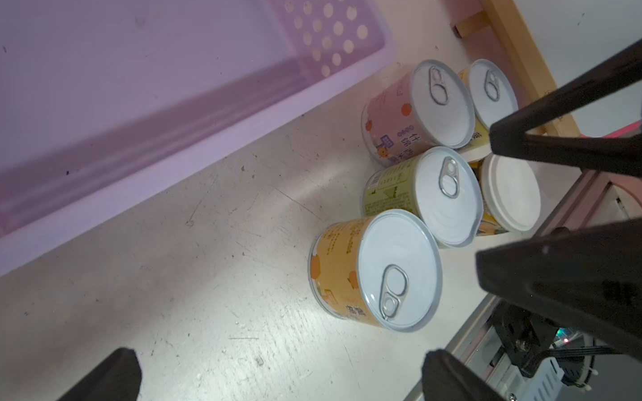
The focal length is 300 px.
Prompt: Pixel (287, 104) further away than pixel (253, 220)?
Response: nope

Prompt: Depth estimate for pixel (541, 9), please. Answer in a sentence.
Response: The camera is 381 mm from pixel (541, 9).

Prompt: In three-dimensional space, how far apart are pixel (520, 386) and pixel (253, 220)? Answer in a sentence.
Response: That's roughly 323 mm.

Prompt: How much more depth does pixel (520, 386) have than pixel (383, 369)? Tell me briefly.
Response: Estimated 83 mm.

